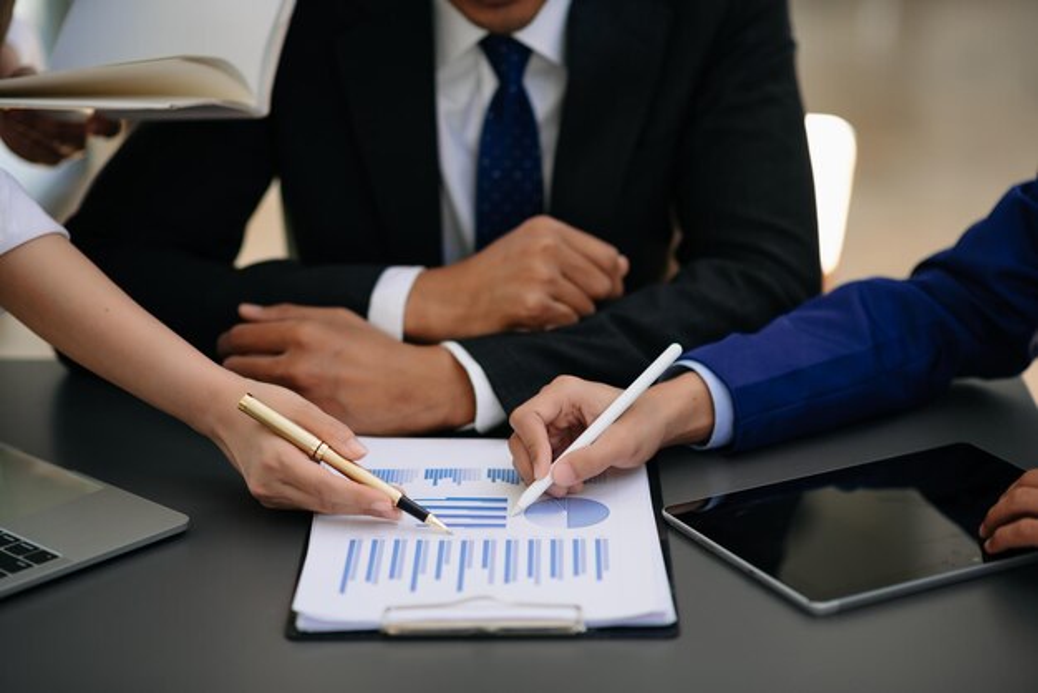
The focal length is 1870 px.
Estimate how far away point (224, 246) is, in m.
1.630
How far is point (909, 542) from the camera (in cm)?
109.2
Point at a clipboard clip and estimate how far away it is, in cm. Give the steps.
Location: (483, 619)
Edges: (382, 619), (582, 617)
Apparent size = √((582 - 382)² + (619 - 617)²) = 200 px
Physical size ≈ 10.8 cm
Depth = focal length × physical size / apparent size = 1870 × 10.8 / 200 = 101.0 cm
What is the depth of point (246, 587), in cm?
106.3
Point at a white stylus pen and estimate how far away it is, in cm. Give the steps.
Location: (602, 421)
Edges: (513, 514), (680, 345)
Apparent size = √((680 - 513)² + (514 - 345)²) = 238 px
Physical size ≈ 14.8 cm
Depth = focal length × physical size / apparent size = 1870 × 14.8 / 238 = 116.3 cm
